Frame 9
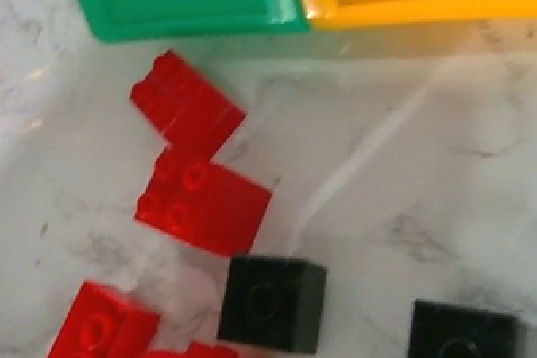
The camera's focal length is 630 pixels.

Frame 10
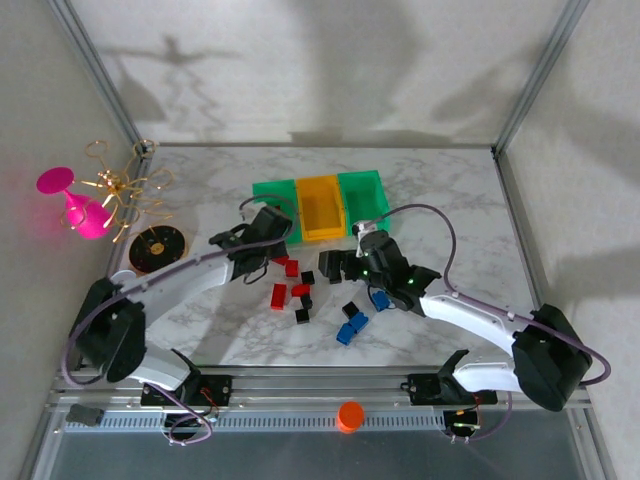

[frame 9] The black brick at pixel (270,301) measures 3.6cm across.
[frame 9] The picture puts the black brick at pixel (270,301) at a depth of 22.2cm.
